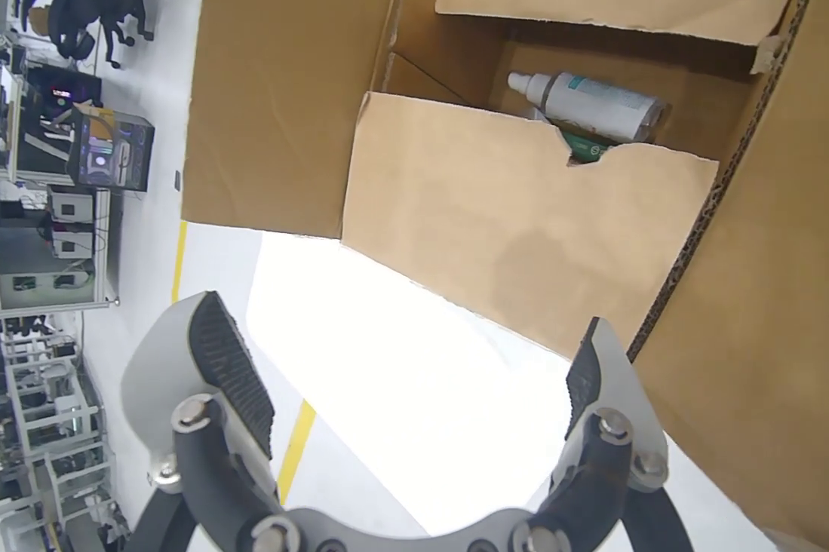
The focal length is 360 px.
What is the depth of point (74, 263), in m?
2.799
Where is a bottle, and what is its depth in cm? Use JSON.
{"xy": [591, 102], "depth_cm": 29.9}
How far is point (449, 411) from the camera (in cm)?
45.9
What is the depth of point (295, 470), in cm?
177.2
